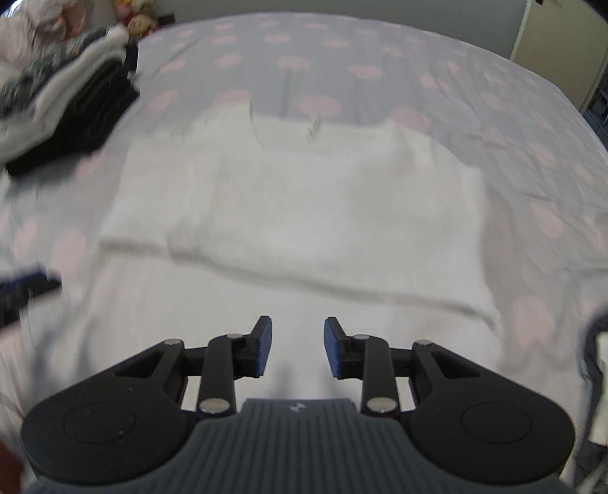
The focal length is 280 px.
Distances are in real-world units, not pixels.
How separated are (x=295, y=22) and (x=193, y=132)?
1.963ft

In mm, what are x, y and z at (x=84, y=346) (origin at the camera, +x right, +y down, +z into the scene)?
(-230, 98, 233)

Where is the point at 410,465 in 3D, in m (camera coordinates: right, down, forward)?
(0.020, 0.037, 0.038)

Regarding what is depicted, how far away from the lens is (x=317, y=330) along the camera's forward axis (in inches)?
9.59

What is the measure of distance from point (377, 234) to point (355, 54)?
484mm

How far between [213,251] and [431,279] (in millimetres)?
221

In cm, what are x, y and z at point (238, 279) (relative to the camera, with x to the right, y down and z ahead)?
(-5.7, 2.2, 26.8)

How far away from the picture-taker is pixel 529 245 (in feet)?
0.91

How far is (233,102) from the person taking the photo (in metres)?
0.41

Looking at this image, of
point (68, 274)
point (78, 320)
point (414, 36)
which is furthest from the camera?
point (414, 36)

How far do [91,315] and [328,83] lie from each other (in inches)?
19.81

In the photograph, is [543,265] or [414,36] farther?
[414,36]

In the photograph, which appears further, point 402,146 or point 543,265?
point 402,146

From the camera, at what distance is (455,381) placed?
0.199 feet

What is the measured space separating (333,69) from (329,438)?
0.58m

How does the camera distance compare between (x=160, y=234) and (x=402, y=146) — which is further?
(x=402, y=146)

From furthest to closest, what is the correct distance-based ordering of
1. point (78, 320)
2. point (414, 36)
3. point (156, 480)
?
point (414, 36), point (78, 320), point (156, 480)

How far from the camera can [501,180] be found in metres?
0.33

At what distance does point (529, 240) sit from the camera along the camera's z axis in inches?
11.11

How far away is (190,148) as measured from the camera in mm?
349

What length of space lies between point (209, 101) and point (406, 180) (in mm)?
345

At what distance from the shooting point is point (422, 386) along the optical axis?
70mm

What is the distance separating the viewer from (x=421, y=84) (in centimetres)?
45.1
